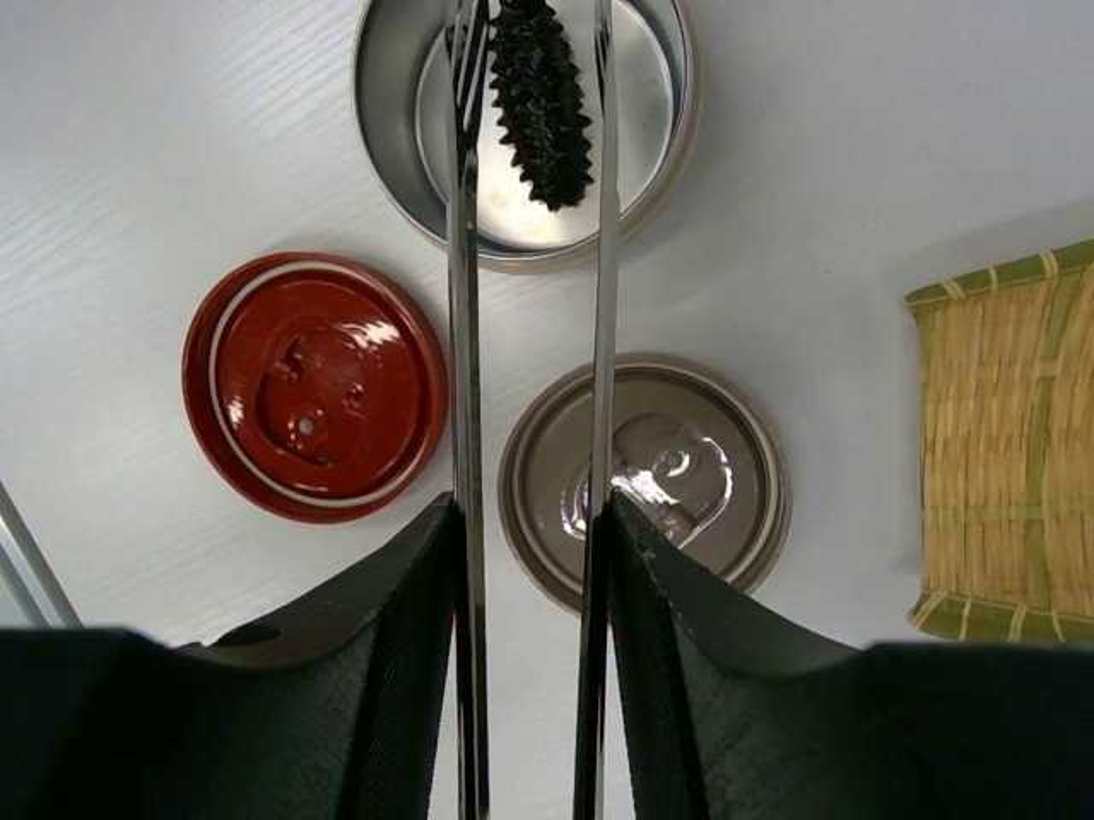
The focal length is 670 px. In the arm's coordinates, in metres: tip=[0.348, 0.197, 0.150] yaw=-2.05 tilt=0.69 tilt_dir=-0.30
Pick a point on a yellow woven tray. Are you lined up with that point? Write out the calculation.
Yellow woven tray: at (1009, 328)
Going straight down, the gripper lands at: (577, 407)
Error right in the picture ≈ 0.148 m
Error up in the picture ≈ 0.036 m
Picture right, in the arm's axes = (cos(yaw), sin(yaw)) = (cos(-2.05), sin(-2.05)) = (-0.461, -0.887)
Picture up, in the arm's axes = (-sin(yaw), cos(yaw)) = (0.887, -0.461)
Move = error right × picture right + error up × picture up = 0.148 × (-0.461, -0.887) + 0.036 × (0.887, -0.461) = (-0.036, -0.148) m
Goal = tip + move = (0.348, 0.197) + (-0.036, -0.148) = (0.312, 0.049) m
Distance to move = √((-0.036)² + (-0.148)²) = 0.152 m
Lined up (within 0.02 m)? 0.152 ≥ 0.02, so no
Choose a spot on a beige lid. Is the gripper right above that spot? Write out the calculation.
Beige lid: at (696, 456)
Going straight down, the gripper lands at: (577, 407)
Error right in the picture ≈ 0.049 m
Error up in the picture ≈ -0.020 m
Picture right, in the arm's axes = (cos(yaw), sin(yaw)) = (cos(-2.05), sin(-2.05)) = (-0.461, -0.887)
Picture up, in the arm's axes = (-sin(yaw), cos(yaw)) = (0.887, -0.461)
Move = error right × picture right + error up × picture up = 0.049 × (-0.461, -0.887) + (-0.020) × (0.887, -0.461) = (-0.040, -0.034) m
Goal = tip + move = (0.348, 0.197) + (-0.040, -0.034) = (0.308, 0.163) m
Distance to move = √((-0.040)² + (-0.034)²) = 0.052 m
Lined up (within 0.02 m)? 0.052 ≥ 0.02, so no
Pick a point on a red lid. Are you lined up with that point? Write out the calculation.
Red lid: at (317, 380)
Going straight down, the gripper lands at: (577, 407)
Error right in the picture ≈ -0.115 m
Error up in the picture ≈ 0.006 m
Picture right, in the arm's axes = (cos(yaw), sin(yaw)) = (cos(-2.05), sin(-2.05)) = (-0.461, -0.887)
Picture up, in the arm's axes = (-sin(yaw), cos(yaw)) = (0.887, -0.461)
Move = error right × picture right + error up × picture up = -0.115 × (-0.461, -0.887) + 0.006 × (0.887, -0.461) = (0.058, 0.099) m
Goal = tip + move = (0.348, 0.197) + (0.058, 0.099) = (0.406, 0.296) m
Distance to move = √(0.058² + 0.099²) = 0.115 m
Lined up (within 0.02 m)? 0.115 ≥ 0.02, so no
